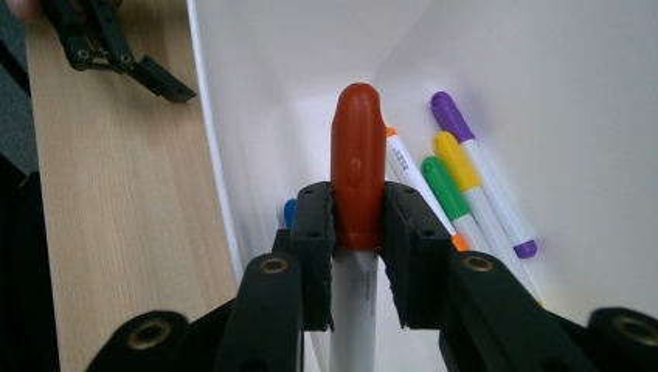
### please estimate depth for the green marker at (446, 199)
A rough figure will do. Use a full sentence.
The z-distance from the camera to the green marker at (446, 199) is 0.22 m.

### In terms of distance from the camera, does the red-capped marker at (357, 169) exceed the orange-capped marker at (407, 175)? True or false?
false

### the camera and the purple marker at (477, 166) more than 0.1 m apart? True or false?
true

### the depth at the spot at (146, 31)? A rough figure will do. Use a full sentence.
From where the picture was taken, the spot at (146, 31) is about 0.28 m away.

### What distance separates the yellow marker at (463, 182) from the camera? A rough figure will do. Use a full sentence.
The range from the camera to the yellow marker at (463, 182) is 0.23 m.

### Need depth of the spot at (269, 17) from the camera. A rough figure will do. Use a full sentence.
The spot at (269, 17) is at a depth of 0.19 m.

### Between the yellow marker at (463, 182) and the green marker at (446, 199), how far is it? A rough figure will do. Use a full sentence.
The 3D distance between the green marker at (446, 199) and the yellow marker at (463, 182) comes to 0.02 m.

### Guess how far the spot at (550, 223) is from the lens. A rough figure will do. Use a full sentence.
In camera coordinates, the spot at (550, 223) has a depth of 0.21 m.

